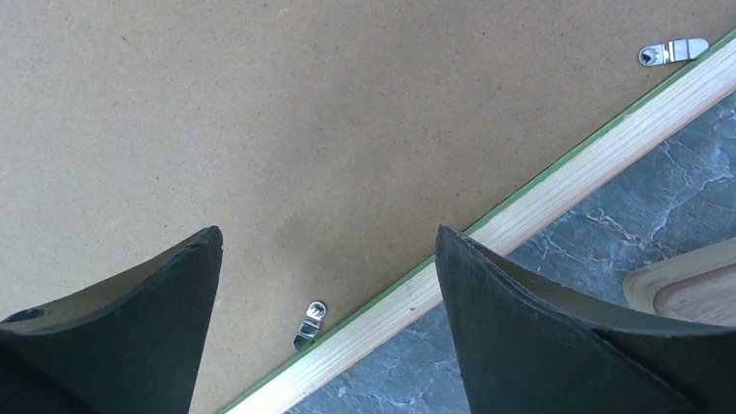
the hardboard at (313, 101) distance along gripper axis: 6.2 cm.
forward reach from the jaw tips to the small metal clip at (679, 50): 5.6 cm.
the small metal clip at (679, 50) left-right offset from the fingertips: Right by 13.1 cm.
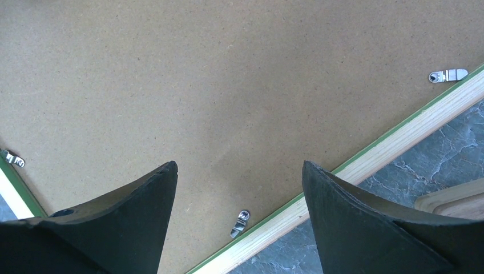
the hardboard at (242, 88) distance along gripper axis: 6.7 cm.
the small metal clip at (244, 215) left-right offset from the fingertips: Right by 0.4 cm.
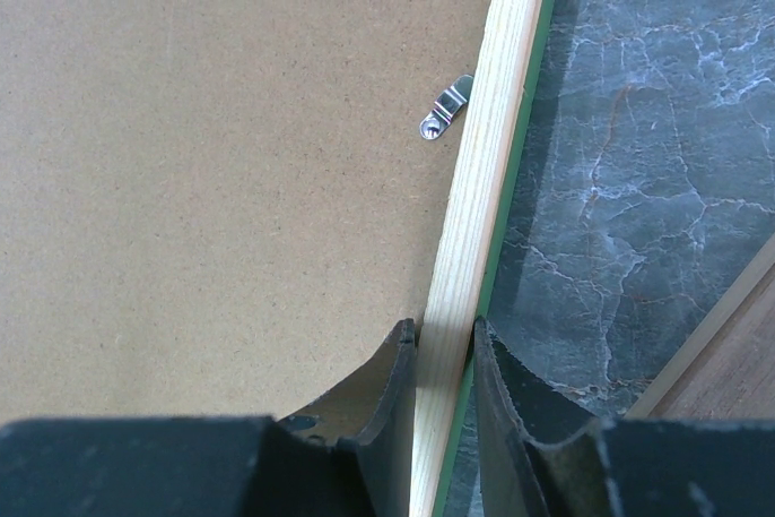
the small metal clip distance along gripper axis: 5.9 cm.
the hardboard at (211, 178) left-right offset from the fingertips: Left by 8.7 cm.
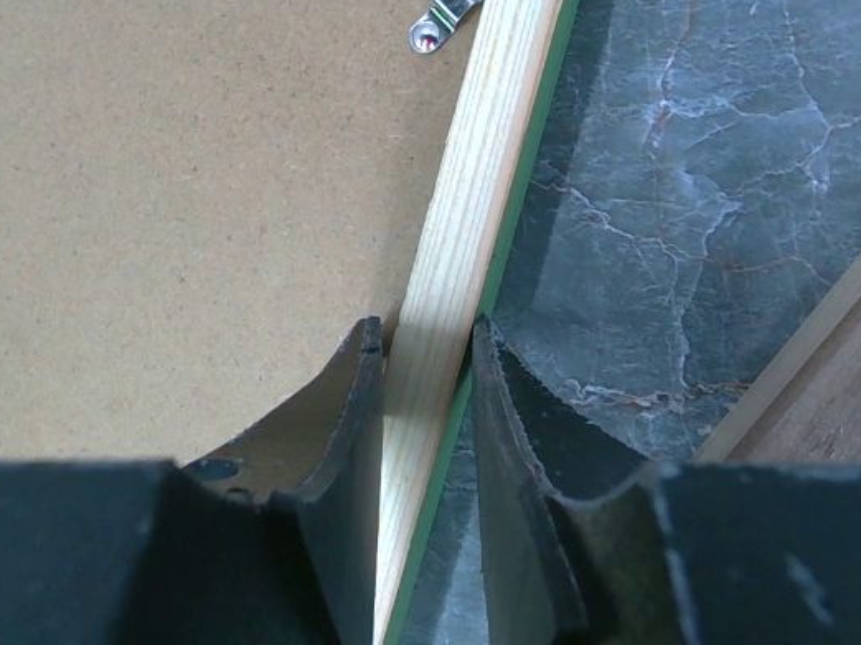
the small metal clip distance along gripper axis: 5.6 cm.
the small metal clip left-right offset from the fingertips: Right by 0.6 cm.
